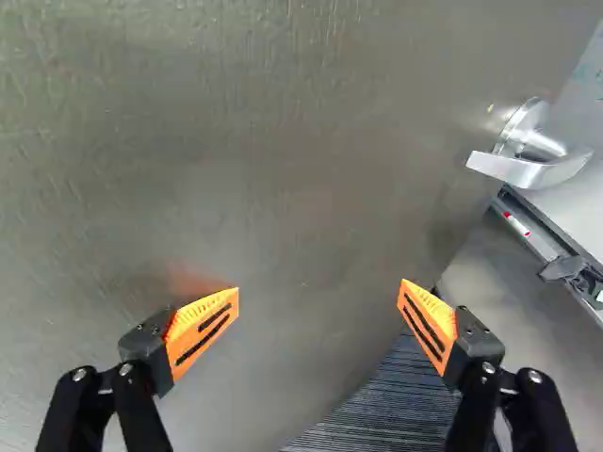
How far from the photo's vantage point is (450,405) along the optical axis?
91.1 centimetres

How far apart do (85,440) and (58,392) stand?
0.089ft

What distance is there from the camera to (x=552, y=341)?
29.41 inches

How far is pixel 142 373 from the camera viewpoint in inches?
3.94

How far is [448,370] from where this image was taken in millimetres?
118

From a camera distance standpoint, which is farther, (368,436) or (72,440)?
(368,436)

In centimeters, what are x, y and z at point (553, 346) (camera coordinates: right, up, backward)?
(82.8, -38.0, -73.9)

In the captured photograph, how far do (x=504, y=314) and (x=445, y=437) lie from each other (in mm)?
543

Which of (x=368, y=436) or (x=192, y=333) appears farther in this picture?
(x=368, y=436)

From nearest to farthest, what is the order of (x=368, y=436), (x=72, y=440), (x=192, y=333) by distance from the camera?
(x=72, y=440), (x=192, y=333), (x=368, y=436)

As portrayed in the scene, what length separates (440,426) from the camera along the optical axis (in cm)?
85.5

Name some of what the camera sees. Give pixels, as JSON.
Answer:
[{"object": "lever handle", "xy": [519, 171]}, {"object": "door", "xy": [284, 141]}]

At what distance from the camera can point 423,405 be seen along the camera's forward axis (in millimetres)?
905

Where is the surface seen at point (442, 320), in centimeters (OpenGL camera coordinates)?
(7.7, -5.0, -13.1)

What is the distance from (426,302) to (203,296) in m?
0.153

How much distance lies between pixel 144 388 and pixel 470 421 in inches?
5.14

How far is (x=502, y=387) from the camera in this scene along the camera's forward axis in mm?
98

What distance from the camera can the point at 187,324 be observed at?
0.130 meters
